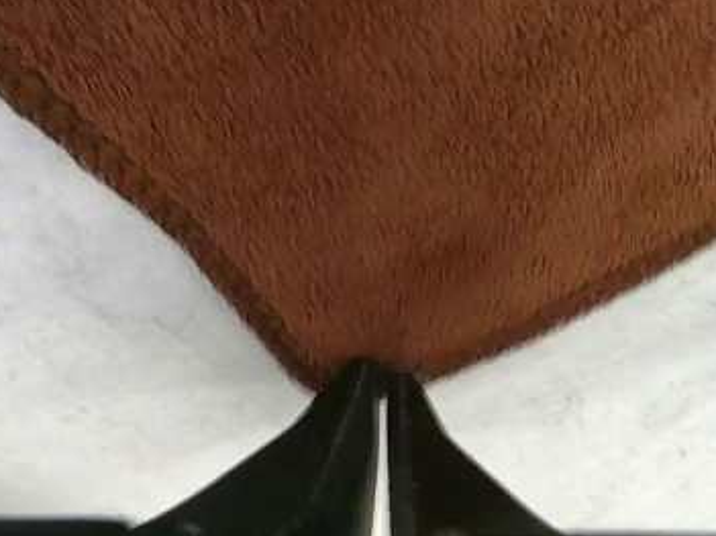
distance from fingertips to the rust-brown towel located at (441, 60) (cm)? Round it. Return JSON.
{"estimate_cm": 6}

